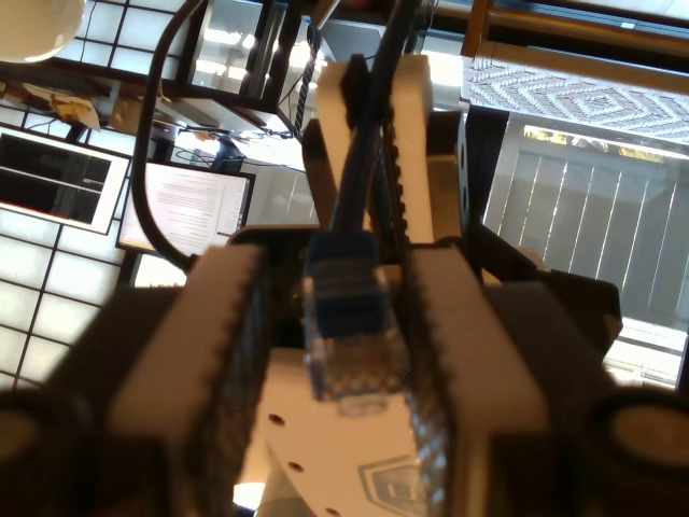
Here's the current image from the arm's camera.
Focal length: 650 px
The point at x=160, y=140 is at a depth of 7.7 feet.
The point at x=65, y=61 is at a depth of 5.8 feet.
The point at x=96, y=428 is at a depth of 0.2 feet.
The point at x=117, y=470 is at a depth of 0.2 feet.
The point at x=658, y=270 is at a depth of 9.1 feet.
The point at x=26, y=343 is at a depth of 8.1 feet.
In camera coordinates, the point at x=159, y=180 has a depth of 7.0 feet.
